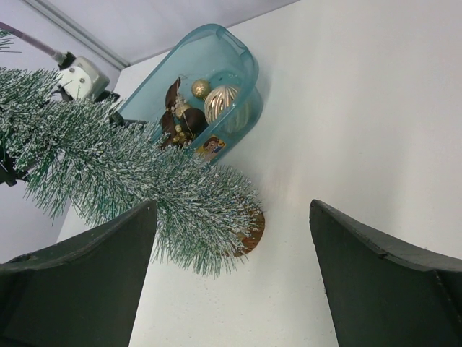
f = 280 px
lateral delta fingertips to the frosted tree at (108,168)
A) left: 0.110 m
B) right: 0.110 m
A
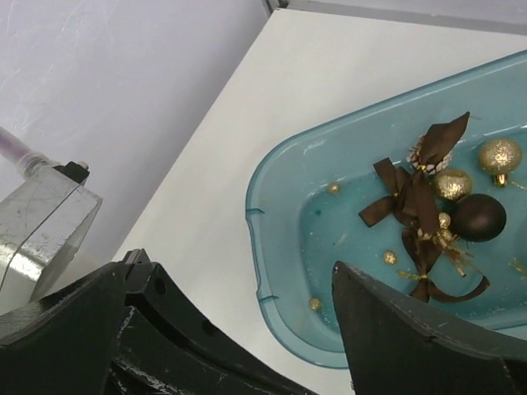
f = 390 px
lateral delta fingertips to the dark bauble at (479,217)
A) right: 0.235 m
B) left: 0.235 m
A
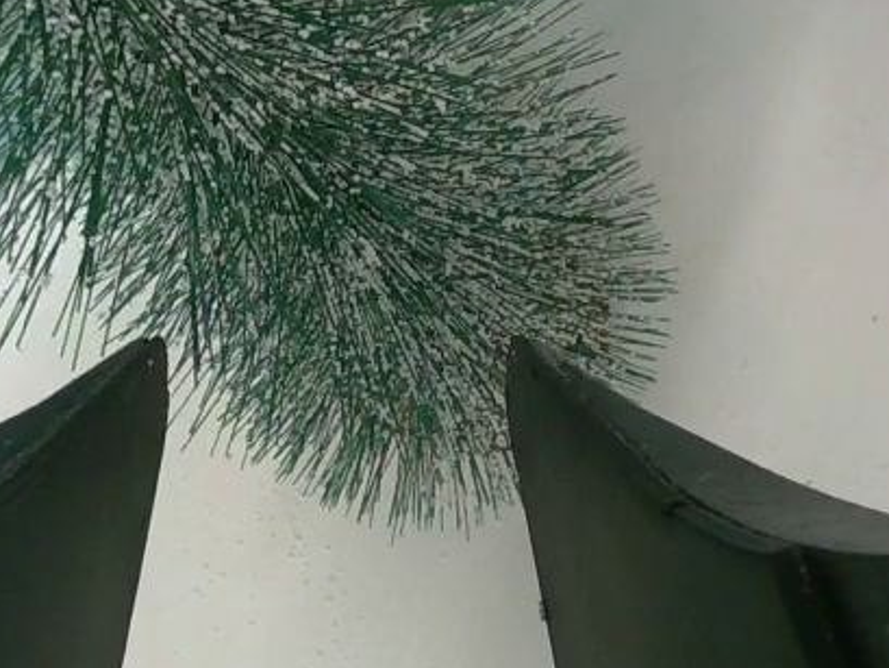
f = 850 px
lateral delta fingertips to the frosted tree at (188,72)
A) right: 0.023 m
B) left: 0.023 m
B
